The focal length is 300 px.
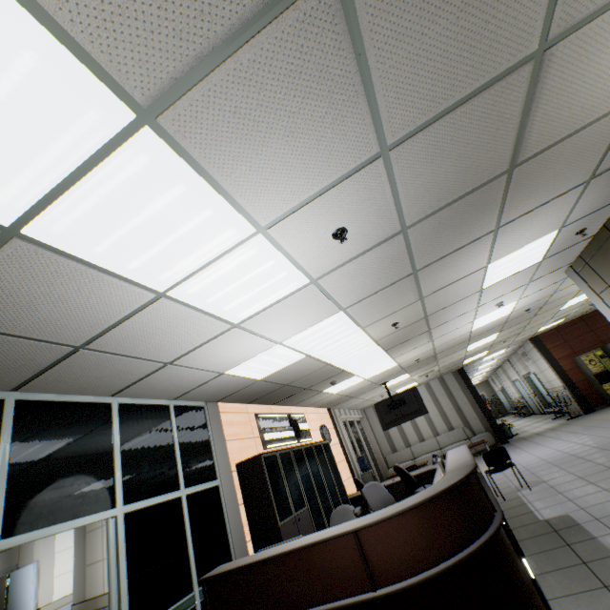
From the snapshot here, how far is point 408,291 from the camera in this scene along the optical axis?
165 inches

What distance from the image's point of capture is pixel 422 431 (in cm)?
1367

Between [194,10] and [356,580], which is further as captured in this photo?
[356,580]

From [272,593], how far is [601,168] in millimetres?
5157

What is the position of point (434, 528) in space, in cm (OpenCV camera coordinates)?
(104, 179, 245)

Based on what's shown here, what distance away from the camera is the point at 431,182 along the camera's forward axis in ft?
8.04

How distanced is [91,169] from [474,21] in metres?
2.05

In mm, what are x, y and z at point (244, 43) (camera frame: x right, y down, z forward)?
(-259, -1120, 1306)

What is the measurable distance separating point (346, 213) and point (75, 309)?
86.6 inches

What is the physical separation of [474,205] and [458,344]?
6827 mm

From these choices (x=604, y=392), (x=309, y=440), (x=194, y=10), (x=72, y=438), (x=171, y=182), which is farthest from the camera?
(x=604, y=392)

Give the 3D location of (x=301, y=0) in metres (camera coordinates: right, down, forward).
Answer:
(-0.01, -1.24, 1.24)

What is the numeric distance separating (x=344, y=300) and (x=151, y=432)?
316 cm

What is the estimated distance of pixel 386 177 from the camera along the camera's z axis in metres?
2.24

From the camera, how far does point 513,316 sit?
8.08m

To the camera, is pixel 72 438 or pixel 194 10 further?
pixel 72 438

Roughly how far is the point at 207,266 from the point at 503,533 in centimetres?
356

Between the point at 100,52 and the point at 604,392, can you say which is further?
the point at 604,392

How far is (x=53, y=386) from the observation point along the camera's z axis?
124 inches

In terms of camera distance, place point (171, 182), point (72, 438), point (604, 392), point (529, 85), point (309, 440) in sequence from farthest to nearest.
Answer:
point (604, 392) → point (309, 440) → point (72, 438) → point (529, 85) → point (171, 182)

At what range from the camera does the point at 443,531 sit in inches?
96.3

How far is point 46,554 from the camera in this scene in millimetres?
7477

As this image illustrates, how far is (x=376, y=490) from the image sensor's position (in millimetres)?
5020
